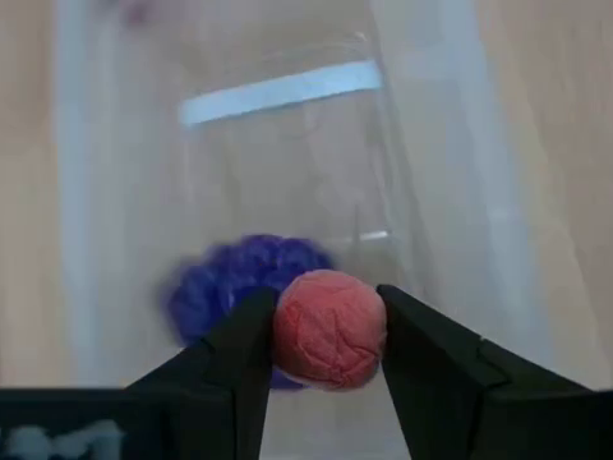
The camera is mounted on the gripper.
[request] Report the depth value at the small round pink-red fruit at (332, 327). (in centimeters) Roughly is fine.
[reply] 9 cm
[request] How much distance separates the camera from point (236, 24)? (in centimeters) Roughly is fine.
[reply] 17 cm
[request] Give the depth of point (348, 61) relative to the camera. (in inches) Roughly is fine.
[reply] 6 in
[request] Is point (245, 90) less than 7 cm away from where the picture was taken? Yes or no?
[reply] No
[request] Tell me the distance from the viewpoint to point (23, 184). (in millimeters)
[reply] 180 mm
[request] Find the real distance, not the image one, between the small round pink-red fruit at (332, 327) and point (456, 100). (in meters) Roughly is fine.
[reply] 0.11 m
